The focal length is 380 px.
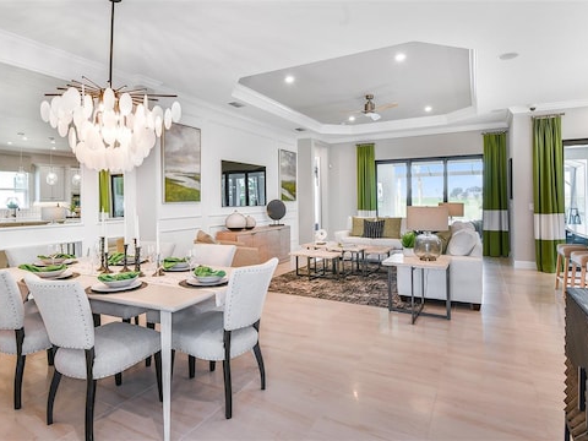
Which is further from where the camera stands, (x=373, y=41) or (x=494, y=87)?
(x=494, y=87)

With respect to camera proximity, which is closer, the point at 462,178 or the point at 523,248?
the point at 523,248

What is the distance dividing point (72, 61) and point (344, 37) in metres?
2.86

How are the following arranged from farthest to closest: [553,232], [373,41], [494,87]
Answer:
[553,232]
[494,87]
[373,41]

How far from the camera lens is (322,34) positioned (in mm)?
3583

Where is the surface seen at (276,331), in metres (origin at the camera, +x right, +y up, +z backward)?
(-0.17, -1.05, -3.60)

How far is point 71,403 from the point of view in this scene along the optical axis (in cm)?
230

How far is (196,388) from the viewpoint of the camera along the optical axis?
251 centimetres

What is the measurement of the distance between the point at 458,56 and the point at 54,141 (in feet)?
15.5

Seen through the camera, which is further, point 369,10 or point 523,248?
point 523,248

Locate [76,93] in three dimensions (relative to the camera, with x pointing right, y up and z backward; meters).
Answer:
(-1.55, 0.90, -2.66)

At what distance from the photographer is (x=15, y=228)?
3572mm

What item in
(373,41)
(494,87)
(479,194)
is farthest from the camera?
(479,194)

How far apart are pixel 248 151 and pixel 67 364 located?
5540 millimetres

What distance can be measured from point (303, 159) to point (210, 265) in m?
6.13

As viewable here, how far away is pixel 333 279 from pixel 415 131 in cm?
461

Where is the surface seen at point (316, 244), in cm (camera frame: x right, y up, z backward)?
(36, -39, -626)

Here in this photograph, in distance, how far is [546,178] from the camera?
6445 mm

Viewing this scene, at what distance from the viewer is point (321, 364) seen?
2.88m

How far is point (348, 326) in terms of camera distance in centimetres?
372

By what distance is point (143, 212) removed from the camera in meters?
5.04

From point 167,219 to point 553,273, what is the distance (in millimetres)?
6081

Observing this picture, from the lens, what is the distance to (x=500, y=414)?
221cm
